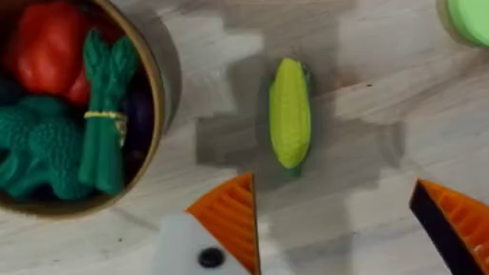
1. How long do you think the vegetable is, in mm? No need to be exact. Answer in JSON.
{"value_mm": 92}
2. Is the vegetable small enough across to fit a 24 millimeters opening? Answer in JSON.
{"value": false}
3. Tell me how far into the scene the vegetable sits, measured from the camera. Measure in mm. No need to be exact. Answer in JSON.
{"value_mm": 271}
